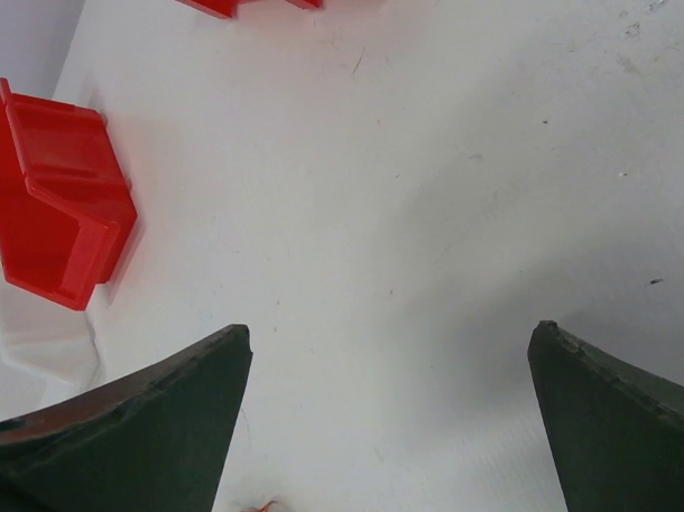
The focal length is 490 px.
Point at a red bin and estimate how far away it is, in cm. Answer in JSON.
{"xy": [55, 182], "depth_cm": 38.8}
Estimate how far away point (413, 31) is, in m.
0.23
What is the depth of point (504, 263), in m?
0.20
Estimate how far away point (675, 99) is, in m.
0.16
